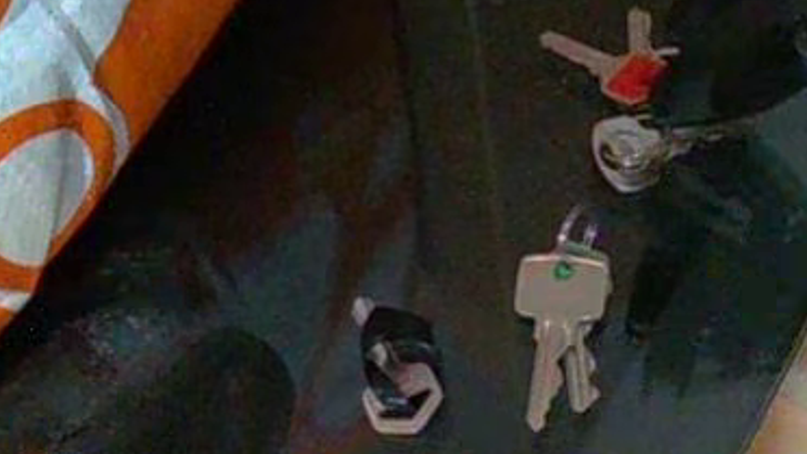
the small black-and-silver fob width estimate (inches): 0.9
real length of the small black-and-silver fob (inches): 1.5
